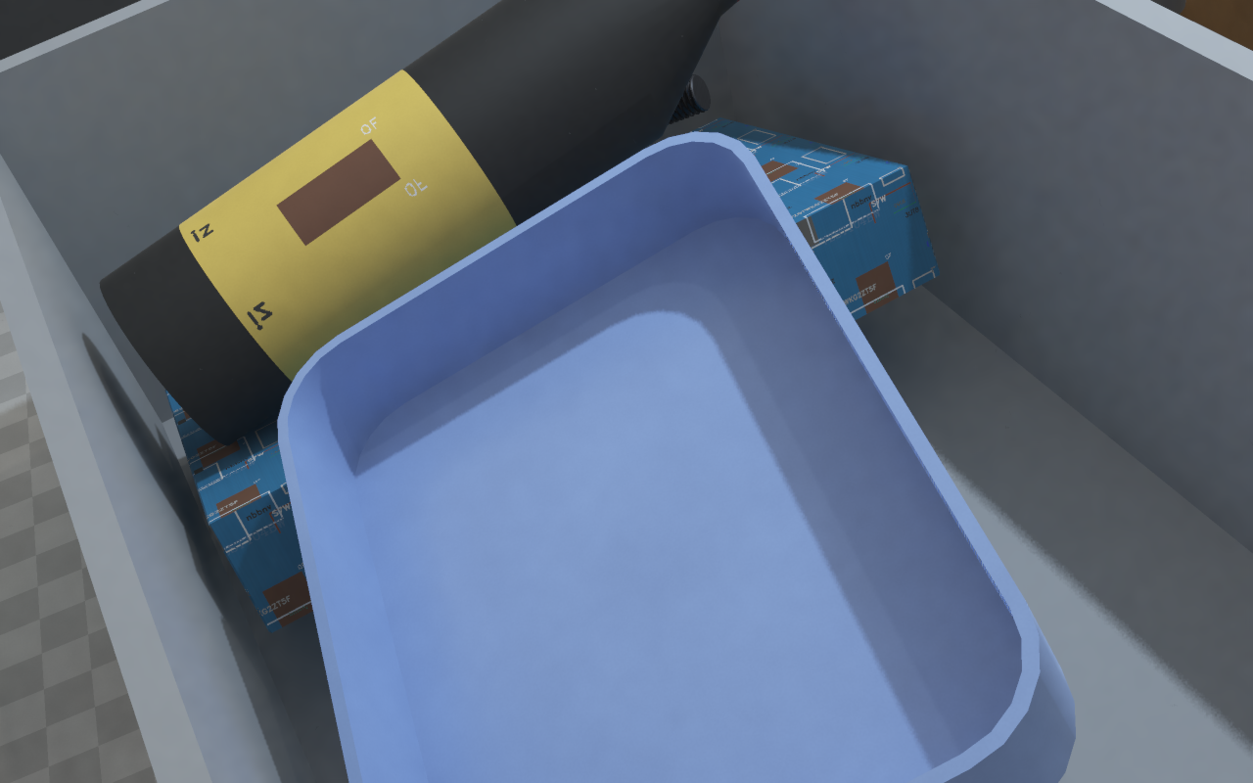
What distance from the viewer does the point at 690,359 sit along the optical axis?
538 millimetres

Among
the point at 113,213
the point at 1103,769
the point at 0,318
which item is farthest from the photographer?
the point at 0,318

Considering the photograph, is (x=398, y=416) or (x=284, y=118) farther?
(x=284, y=118)

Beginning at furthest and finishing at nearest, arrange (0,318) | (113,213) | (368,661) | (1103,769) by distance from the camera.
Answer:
(0,318) > (113,213) > (1103,769) > (368,661)

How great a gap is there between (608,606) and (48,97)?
1.262ft

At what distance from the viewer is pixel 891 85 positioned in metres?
0.691

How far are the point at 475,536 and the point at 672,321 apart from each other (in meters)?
0.108

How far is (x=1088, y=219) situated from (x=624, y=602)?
10.07 inches

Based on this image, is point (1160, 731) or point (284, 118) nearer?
point (1160, 731)

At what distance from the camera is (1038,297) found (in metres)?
0.662

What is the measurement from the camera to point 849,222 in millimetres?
644

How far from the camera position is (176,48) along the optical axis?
70.0 cm

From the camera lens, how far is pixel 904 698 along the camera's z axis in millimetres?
435

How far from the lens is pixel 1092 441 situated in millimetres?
664

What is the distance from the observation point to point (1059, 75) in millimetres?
567

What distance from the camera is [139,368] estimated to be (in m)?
0.785

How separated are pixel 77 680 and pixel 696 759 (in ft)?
1.207

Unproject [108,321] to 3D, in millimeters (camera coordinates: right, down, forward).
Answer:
(-268, -36, 762)

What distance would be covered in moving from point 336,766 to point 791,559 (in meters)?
0.252

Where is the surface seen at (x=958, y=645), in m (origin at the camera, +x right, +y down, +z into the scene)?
(0.098, 0.075, 0.436)

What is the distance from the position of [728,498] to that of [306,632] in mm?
267

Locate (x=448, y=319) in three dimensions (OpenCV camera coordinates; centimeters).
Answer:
(-6.8, -2.8, 56.5)

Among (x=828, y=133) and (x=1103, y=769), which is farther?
(x=828, y=133)
